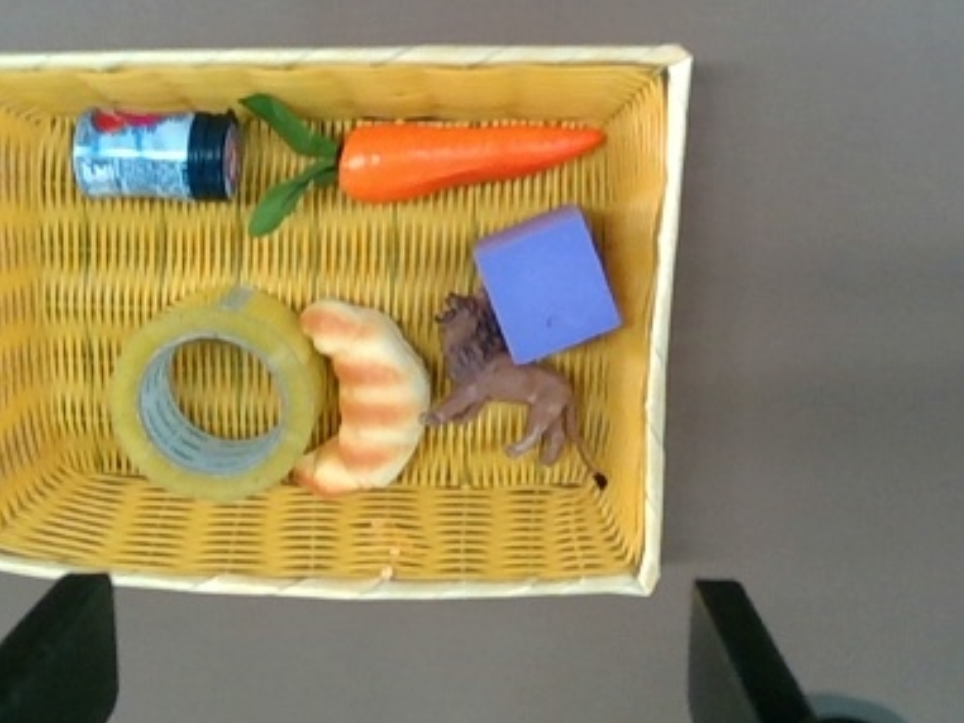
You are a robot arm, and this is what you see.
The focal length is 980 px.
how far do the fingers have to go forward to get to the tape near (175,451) Roughly 14.7 inches ahead of the tips.
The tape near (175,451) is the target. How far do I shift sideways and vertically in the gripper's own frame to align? It's 6.1 inches left and 3.9 inches down in the gripper's frame.
